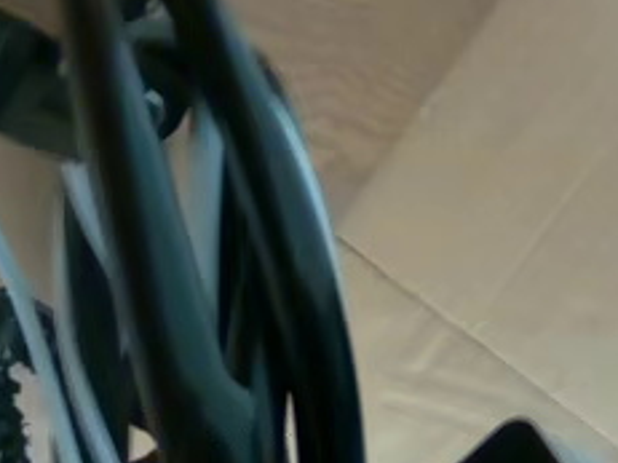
Camera-to-point <375, 49> range? (in millimeters)
641 mm
Point <103, 116> — depth? (in millimeters)
77 mm
Tell me the distance from the viewpoint to point <319, 108>. (in millimeters)
614 mm
How far away does point <520, 384> sit from the point where this was shot? (in millimeters)
837 mm
How far away does point <381, 295> sit from the point where this was shot? (in millimeters)
878 mm
